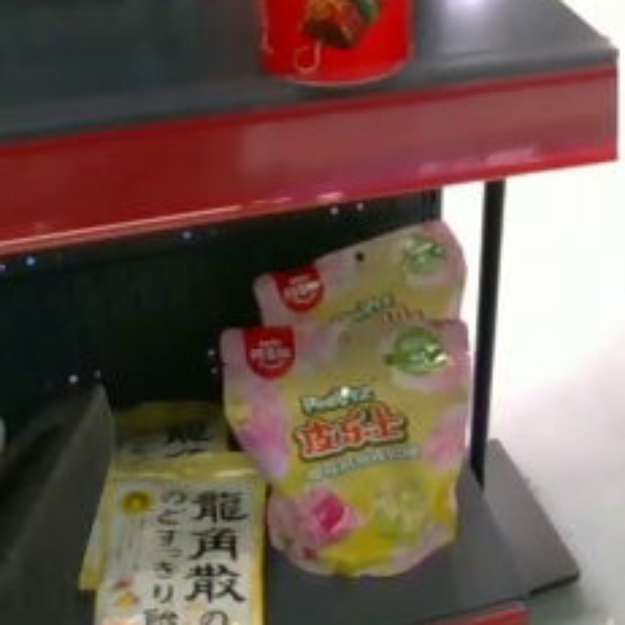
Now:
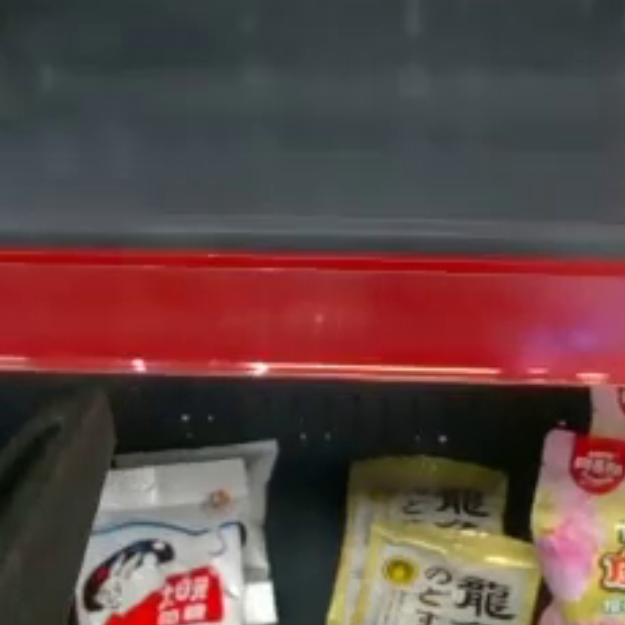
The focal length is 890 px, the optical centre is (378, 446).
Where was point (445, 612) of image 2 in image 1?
[184, 527]
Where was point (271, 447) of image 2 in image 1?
out of view
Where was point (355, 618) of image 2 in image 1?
[103, 551]
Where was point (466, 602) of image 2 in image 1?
[202, 514]
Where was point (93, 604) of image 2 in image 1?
out of view
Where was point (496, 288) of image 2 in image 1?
[57, 161]
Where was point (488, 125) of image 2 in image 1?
[50, 46]
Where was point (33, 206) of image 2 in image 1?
out of view
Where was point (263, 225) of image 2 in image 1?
out of view
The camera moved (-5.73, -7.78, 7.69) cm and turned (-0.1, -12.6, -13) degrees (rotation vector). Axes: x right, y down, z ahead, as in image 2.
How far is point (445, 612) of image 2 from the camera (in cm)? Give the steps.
Match in image 1: (184, 527)
Lens distortion: small
Without the rotation = (184, 527) rotated by (0.1, 12.6, 13) degrees = (368, 501)
Shift in y = 501 − 612 = -111 px
Pixels from centre = 501 − 446 = 55 px
Depth = (focal length × move down − pixels from centre × move ahead) ÷ shift = (890 × (-7.78) − 55 × 7.69) ÷ (-111) = (-6924.2 − 422.95) ÷ (-111) = -7347.15 ÷ (-111) = 66.2 cm
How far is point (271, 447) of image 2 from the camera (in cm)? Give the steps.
Match in image 1: out of view, so can't triangulate
Estimated depth ≈ 77.1 cm
